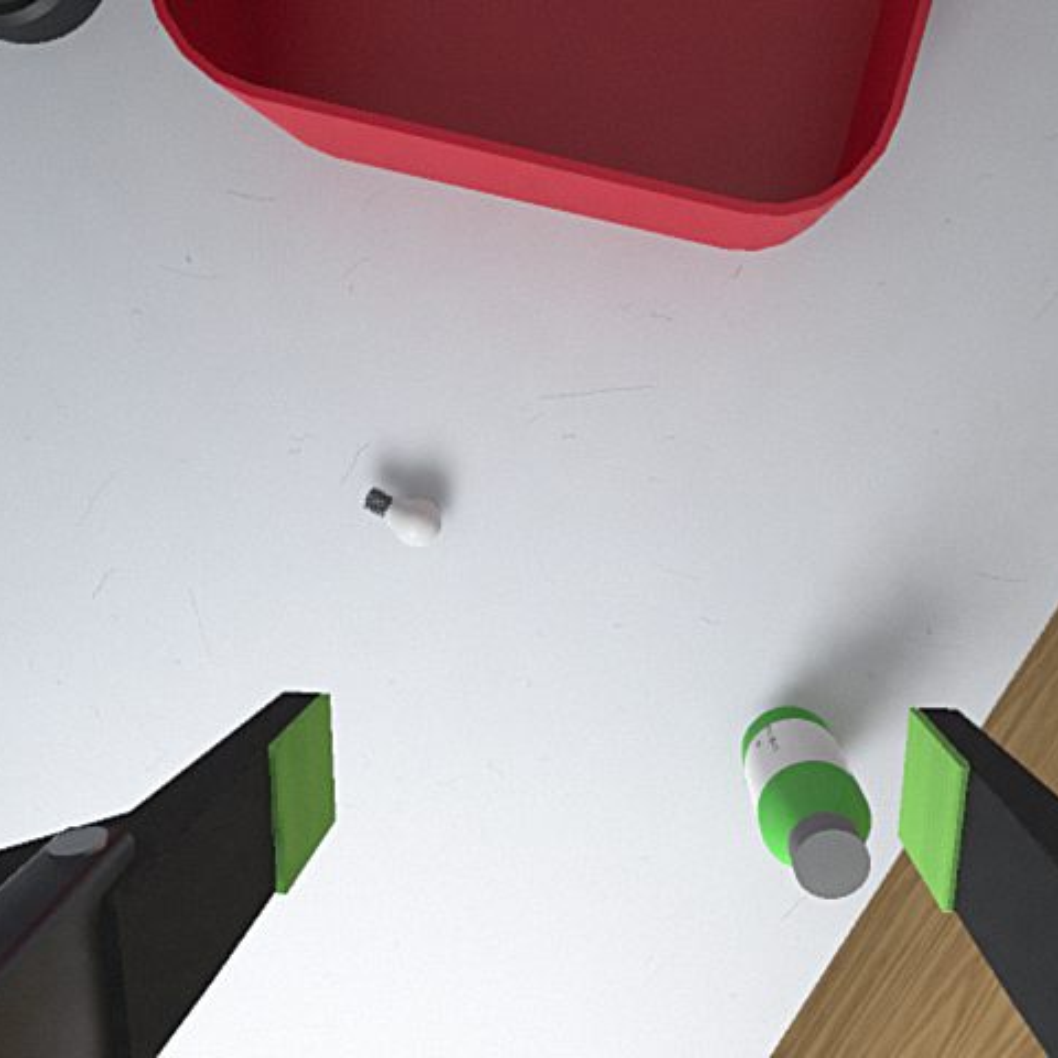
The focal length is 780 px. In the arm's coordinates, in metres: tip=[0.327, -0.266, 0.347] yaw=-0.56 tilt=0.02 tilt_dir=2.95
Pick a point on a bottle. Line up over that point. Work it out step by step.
Bottle: at (807, 801)
Where the gripper would land: (636, 497)
Gap right in the picture ≈ 0.075 m
Gap up in the picture ≈ -0.111 m
Picture right, in the arm's axes = (cos(yaw), sin(yaw)) = (cos(-0.56), sin(-0.56)) = (0.847, -0.531)
Picture up, in the arm's axes = (-sin(yaw), cos(yaw)) = (0.531, 0.847)
Move = gap right × picture right + gap up × picture up = 0.075 × (0.847, -0.531) + (-0.111) × (0.531, 0.847) = (0.005, -0.134) m
Goal = tip + move = (0.327, -0.266) + (0.005, -0.134) = (0.332, -0.400) m
Distance to move = √(0.005² + (-0.134)²) = 0.134 m
Lined up already (within 0.02 m)? 0.134 ≥ 0.02, so no
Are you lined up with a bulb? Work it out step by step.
Bulb: at (406, 516)
Where the gripper would land: (636, 497)
Gap right in the picture ≈ -0.105 m
Gap up in the picture ≈ -0.009 m
Picture right, in the arm's axes = (cos(yaw), sin(yaw)) = (cos(-0.56), sin(-0.56)) = (0.847, -0.531)
Picture up, in the arm's axes = (-sin(yaw), cos(yaw)) = (0.531, 0.847)
Move = gap right × picture right + gap up × picture up = -0.105 × (0.847, -0.531) + (-0.009) × (0.531, 0.847) = (-0.094, 0.048) m
Goal = tip + move = (0.327, -0.266) + (-0.094, 0.048) = (0.233, -0.218) m
Distance to move = √((-0.094)² + 0.048²) = 0.106 m
Lined up (within 0.02 m)? 0.106 ≥ 0.02, so no
